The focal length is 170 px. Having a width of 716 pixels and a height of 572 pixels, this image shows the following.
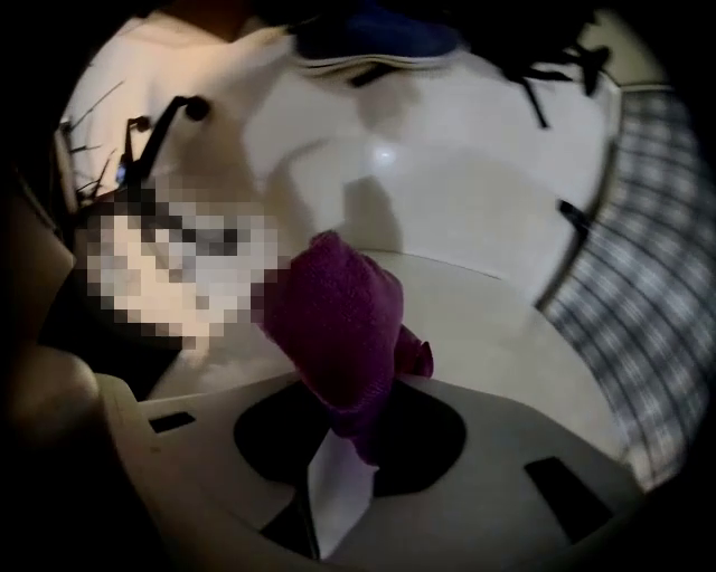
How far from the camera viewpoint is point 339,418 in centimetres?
7.4

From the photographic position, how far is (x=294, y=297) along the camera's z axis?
0.062 m

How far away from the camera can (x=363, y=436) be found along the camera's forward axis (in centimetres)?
7.5

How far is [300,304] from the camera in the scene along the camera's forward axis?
0.202ft
